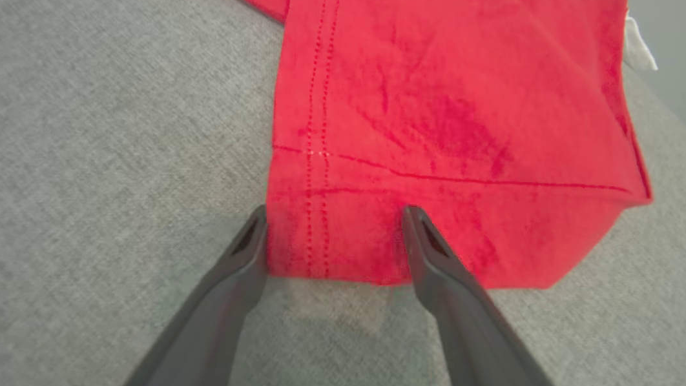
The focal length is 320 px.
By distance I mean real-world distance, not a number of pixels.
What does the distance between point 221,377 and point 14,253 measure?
2.83 inches

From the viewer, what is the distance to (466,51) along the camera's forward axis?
4.56 inches

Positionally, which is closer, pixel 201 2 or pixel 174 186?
pixel 174 186

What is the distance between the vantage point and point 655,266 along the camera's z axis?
120mm

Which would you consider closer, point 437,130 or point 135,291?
point 135,291

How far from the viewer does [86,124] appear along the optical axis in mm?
93

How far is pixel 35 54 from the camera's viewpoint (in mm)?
97

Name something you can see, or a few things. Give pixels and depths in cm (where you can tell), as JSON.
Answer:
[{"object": "white tag", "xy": [639, 40]}, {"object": "garment", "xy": [451, 124], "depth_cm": 11.1}]

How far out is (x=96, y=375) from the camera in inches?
3.01

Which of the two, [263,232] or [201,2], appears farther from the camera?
[201,2]

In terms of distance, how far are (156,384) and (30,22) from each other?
130 millimetres

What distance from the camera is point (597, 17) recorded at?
141 mm

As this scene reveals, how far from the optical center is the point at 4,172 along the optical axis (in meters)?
0.085

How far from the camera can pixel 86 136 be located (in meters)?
0.092

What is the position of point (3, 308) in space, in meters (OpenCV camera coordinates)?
(-0.093, 0.032, 0.076)

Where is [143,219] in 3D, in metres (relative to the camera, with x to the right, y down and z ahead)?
(-0.059, 0.008, 0.089)

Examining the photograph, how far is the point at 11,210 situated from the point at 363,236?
0.105 metres
